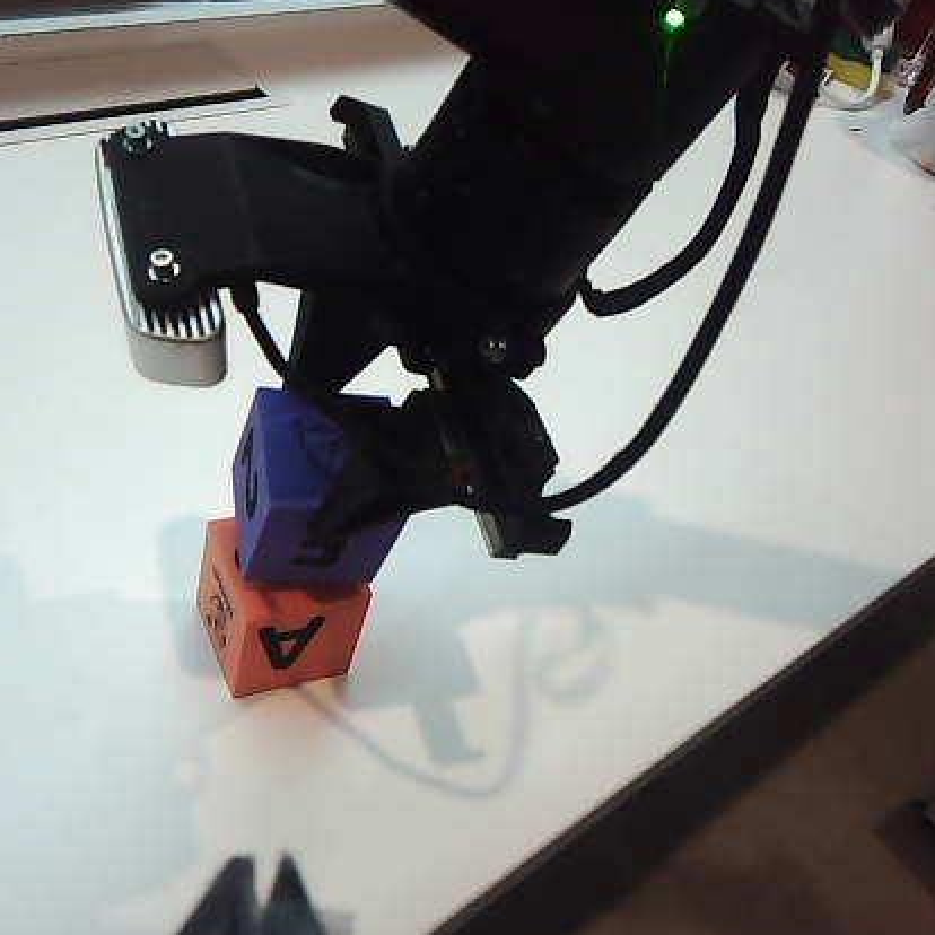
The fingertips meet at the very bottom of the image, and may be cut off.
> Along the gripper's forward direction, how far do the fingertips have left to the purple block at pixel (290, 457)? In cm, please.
24.3
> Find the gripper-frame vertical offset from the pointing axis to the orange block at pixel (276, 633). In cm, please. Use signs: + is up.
-15.5
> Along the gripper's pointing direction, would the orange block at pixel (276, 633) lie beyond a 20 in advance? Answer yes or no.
No.
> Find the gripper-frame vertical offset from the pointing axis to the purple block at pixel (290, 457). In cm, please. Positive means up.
-7.9
